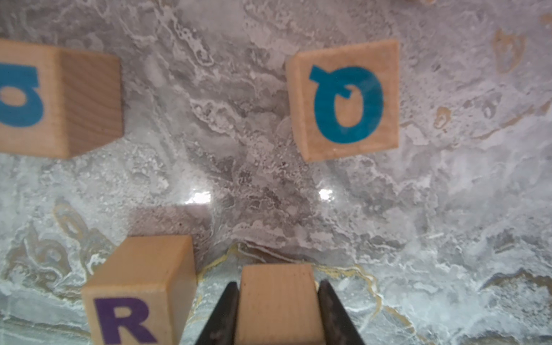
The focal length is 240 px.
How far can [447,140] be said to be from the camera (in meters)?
0.104

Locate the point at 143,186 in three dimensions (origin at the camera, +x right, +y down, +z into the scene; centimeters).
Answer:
(-5.6, 0.5, 10.4)

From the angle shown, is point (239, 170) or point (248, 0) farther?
point (239, 170)

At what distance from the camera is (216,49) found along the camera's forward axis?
0.290ft

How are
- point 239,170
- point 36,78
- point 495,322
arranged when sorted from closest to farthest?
1. point 36,78
2. point 239,170
3. point 495,322

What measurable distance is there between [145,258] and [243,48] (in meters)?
0.085

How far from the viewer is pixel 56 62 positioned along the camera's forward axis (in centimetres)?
6.2

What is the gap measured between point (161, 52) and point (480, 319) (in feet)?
0.664

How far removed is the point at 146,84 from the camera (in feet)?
0.299

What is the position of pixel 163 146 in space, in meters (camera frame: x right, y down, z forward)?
(-0.046, -0.010, 0.099)

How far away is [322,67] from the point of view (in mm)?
64

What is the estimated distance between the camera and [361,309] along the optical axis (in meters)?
0.131

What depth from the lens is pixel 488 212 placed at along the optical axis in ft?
0.380

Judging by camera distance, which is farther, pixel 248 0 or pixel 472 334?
pixel 472 334

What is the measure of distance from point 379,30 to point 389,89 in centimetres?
3.7

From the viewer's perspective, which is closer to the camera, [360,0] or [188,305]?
[360,0]

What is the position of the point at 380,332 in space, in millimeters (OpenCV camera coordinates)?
(58, 82, 137)

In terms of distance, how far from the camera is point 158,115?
9.5 cm

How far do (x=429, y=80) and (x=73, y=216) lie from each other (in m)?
0.160

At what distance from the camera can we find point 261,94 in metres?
0.094

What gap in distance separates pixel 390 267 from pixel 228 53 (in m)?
0.120

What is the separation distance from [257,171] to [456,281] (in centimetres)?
11.8

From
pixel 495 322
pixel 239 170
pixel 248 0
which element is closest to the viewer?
pixel 248 0
